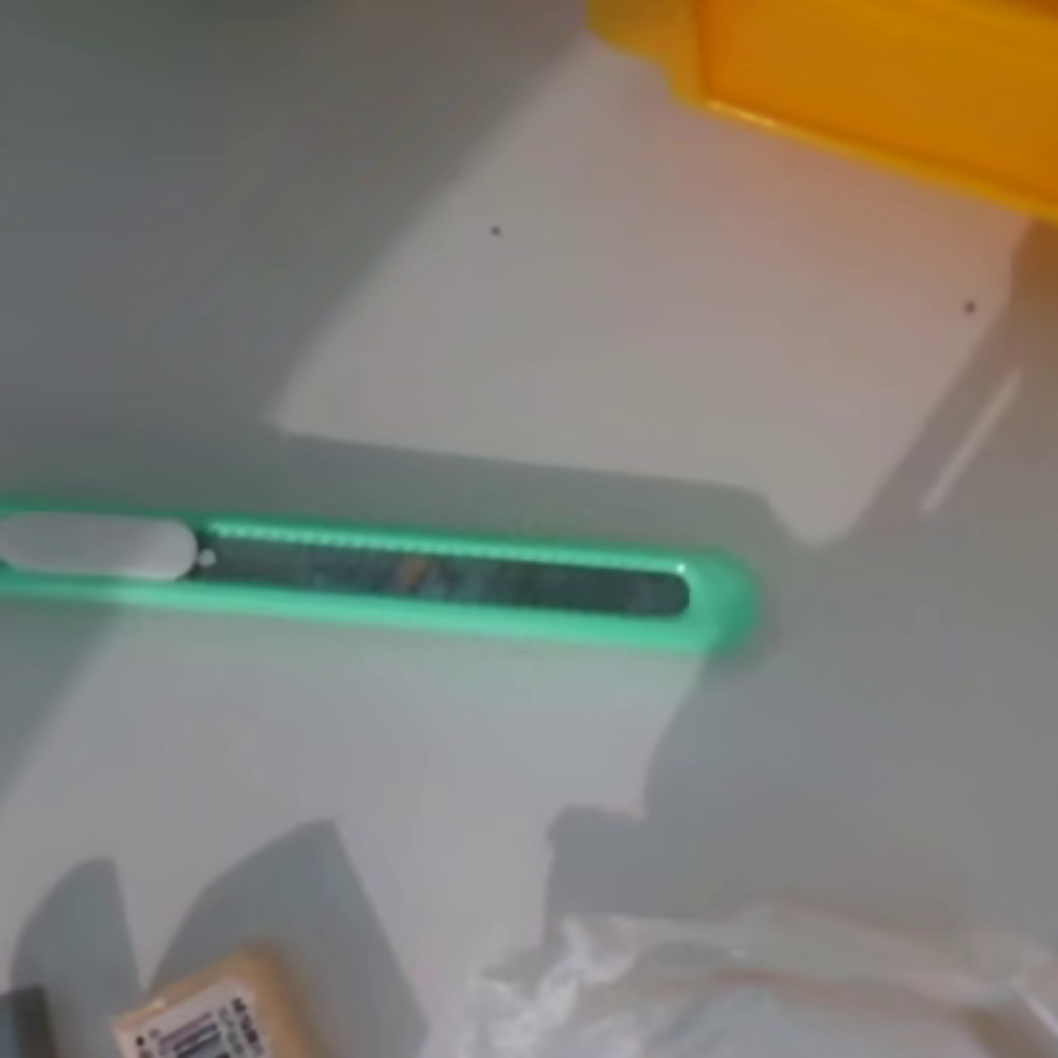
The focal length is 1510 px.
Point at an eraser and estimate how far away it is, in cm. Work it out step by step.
Position in the image: (211, 1029)
Opposite edges: (131, 1009), (307, 1009)
Apparent size = 307 - 131 = 176 px
True size ≈ 2.4 cm
Distance = focal length · true size / apparent size = 1510 · 2.4 / 176 = 20.6 cm
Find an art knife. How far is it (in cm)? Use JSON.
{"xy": [324, 575], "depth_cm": 22.0}
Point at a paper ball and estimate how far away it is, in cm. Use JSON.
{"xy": [773, 999], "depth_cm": 20.2}
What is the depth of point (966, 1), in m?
0.172
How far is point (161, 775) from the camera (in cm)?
22.3
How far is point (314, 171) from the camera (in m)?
0.243
